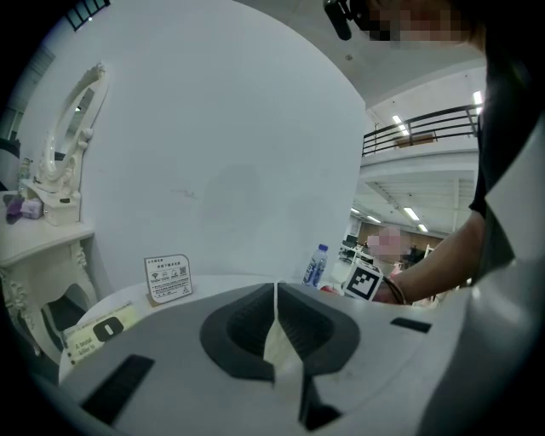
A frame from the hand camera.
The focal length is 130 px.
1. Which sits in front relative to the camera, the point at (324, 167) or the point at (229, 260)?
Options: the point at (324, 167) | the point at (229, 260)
the point at (229, 260)
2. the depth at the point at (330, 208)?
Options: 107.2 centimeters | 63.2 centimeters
63.2 centimeters
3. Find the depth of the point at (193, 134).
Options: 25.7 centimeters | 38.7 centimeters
38.7 centimeters
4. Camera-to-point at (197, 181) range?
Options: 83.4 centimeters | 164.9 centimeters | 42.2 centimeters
42.2 centimeters
